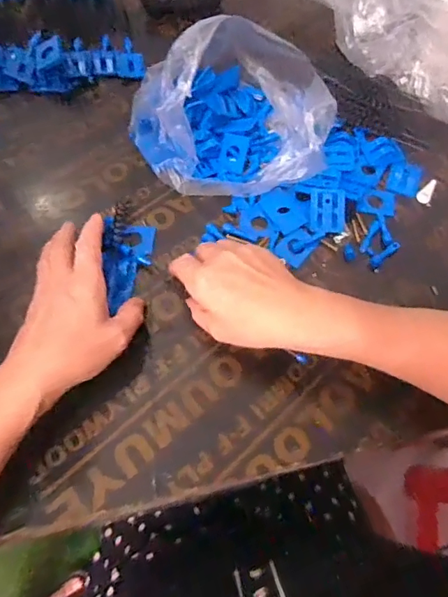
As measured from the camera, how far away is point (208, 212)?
19.41 inches

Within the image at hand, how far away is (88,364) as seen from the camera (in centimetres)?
37.7

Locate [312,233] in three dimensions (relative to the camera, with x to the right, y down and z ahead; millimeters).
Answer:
(92, -67, 471)

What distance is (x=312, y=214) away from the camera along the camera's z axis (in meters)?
0.473

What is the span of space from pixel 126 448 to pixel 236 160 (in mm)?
303

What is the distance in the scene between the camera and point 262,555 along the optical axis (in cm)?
56.3

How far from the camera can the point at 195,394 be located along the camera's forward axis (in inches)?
16.31

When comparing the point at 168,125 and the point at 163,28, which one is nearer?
the point at 168,125

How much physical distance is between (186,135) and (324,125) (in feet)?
0.471

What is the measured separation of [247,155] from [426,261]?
0.734ft

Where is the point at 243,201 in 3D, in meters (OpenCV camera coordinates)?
(0.022, -0.106, 0.495)

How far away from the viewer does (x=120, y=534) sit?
1.910ft

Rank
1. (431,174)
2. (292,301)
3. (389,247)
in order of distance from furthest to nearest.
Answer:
(431,174), (389,247), (292,301)

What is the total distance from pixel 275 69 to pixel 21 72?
0.309 m

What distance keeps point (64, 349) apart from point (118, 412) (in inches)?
3.03

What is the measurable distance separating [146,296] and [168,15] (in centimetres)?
46.8

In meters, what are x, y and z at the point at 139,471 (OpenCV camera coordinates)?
(-0.064, 0.133, 0.393)

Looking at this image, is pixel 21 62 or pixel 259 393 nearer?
pixel 259 393

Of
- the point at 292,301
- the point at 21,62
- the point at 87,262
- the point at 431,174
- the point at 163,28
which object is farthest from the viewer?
the point at 163,28

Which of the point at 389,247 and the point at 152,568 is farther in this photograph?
the point at 152,568

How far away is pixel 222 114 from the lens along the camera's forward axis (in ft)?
1.697

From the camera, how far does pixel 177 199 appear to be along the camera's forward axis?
50.0 centimetres

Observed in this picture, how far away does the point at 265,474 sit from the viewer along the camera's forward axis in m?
0.387
